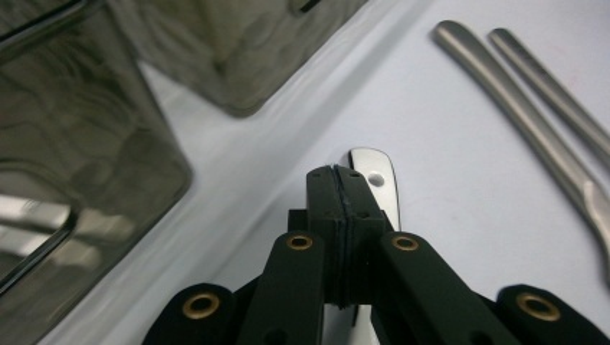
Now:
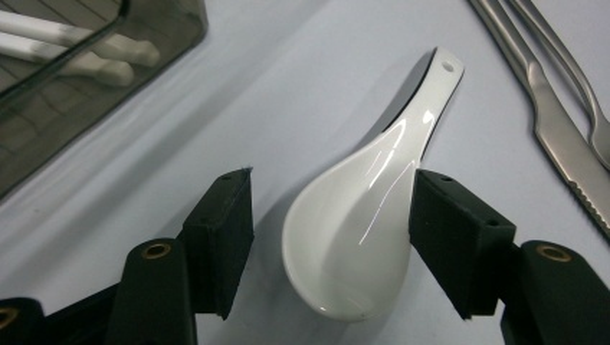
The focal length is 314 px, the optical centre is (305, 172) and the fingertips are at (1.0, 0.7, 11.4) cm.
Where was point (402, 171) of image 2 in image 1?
out of view
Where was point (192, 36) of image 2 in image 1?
[174, 191]
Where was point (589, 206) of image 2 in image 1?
out of view
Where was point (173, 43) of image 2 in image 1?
[151, 207]
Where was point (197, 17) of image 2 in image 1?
[179, 167]
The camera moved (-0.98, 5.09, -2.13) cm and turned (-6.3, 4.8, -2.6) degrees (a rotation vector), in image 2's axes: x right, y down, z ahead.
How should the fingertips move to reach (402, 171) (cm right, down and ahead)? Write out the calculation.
Same point in image 1: out of view, so can't triangulate
Depth ≈ 10.9 cm
Right of the camera = (x − centre x) × depth / focal length = (402 − 305) × 10.9 / 314 = 3.4 cm
Down from the camera = (y − centre y) × depth / focal length = (171 − 172) × 10.9 / 314 = 0.0 cm
Offset = (right, down, depth) − fingertips = (3.4, 0.0, 10.9) − (1.0, 0.7, 11.4) = (2.4, -0.7, -0.5) cm
Between the fingers? maybe
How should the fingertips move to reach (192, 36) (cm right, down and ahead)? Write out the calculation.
Same point in image 1: (174, 191)
Lens distortion: small
Corrected for the turn = (174, 191) rotated by (6.3, -4.8, 2.6) degrees = (142, 150)
Disparity in y = 150 − 36 = 114 px
Pixels from centre = 150 − 172 = -22 px
Depth = (focal length × move down − pixels from centre × move ahead) / disparity = (314 × 5.09 − (-22) × (-2.13)) / 114 = (1598.26 − 46.86) / 114 = 1551.4 / 114 = 13.6 cm
Right of the camera = (x − centre x) × depth / focal length = (192 − 305) × 13.6 / 314 = -4.9 cm
Down from the camera = (y − centre y) × depth / focal length = (36 − 172) × 13.6 / 314 = -5.9 cm
Offset = (right, down, depth) − fingertips = (-4.9, -5.9, 13.6) − (1.0, 0.7, 11.4) = (-5.9, -6.6, 2.2) cm
Between the fingers? no
